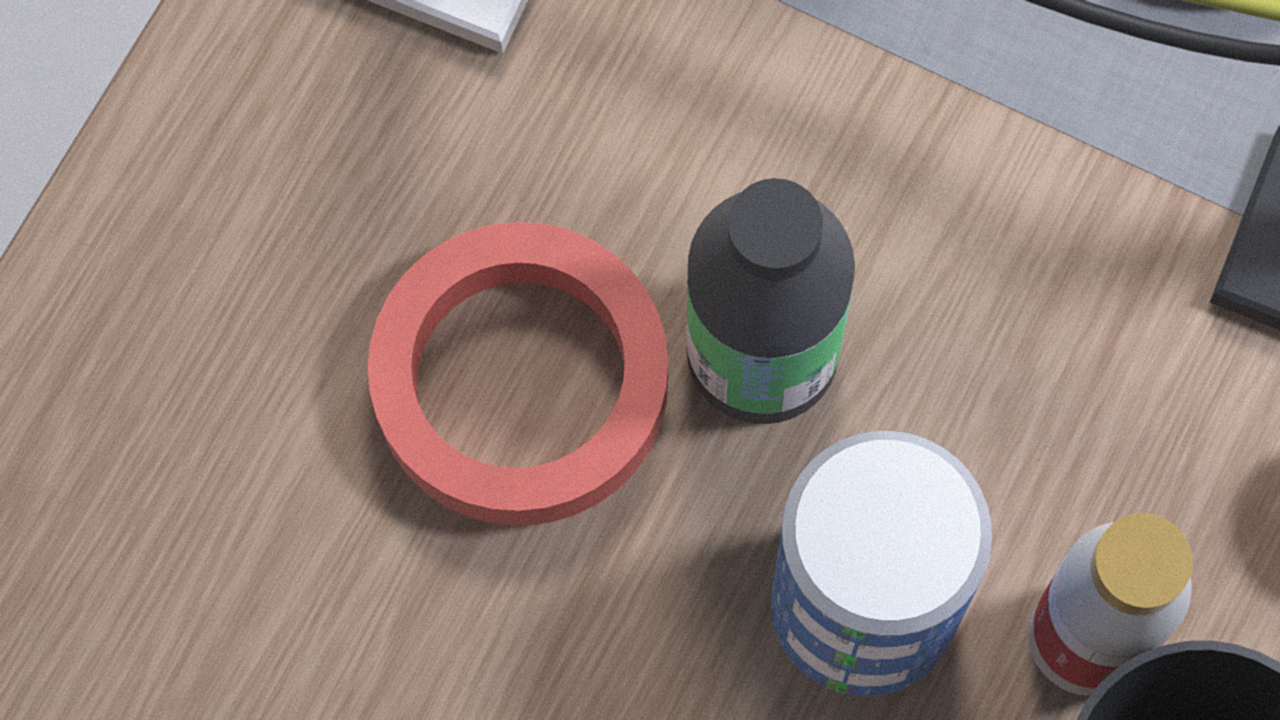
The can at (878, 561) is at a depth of 89.8 centimeters.
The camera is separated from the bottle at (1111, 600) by 89.7 centimeters.
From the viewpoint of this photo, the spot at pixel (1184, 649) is 91.9 centimeters away.
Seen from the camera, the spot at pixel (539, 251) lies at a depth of 103.2 centimeters.
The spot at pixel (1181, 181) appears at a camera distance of 106.1 centimeters.
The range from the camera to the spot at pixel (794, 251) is 90.5 centimeters.
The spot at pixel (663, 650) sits 101.5 centimeters from the camera.
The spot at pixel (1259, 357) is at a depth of 104.2 centimeters.
